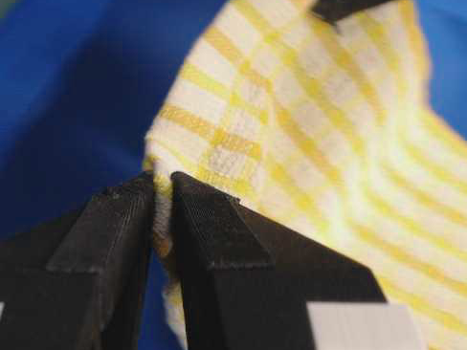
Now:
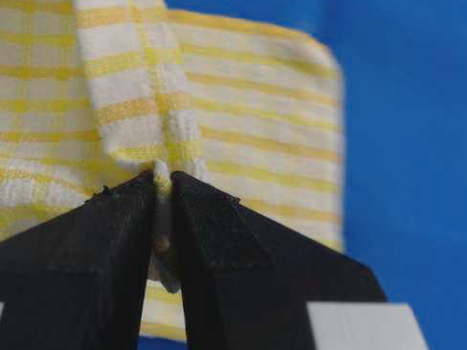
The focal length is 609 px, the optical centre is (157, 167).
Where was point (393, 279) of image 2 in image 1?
out of view
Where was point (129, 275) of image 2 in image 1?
on the gripper
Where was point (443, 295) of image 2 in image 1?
out of view
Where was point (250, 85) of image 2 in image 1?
out of view
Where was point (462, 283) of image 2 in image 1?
out of view
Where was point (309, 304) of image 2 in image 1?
on the gripper
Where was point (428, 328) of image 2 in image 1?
out of view
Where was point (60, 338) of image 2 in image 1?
on the gripper
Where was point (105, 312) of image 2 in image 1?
on the gripper
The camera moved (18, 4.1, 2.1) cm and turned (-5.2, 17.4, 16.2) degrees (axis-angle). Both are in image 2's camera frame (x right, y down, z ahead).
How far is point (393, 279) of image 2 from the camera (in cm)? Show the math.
In image 1: out of view, so can't triangulate
Estimated depth ≈ 24.1 cm
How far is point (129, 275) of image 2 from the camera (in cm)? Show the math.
In image 1: it moves with the camera, so can't triangulate
Estimated depth ≈ 9.6 cm
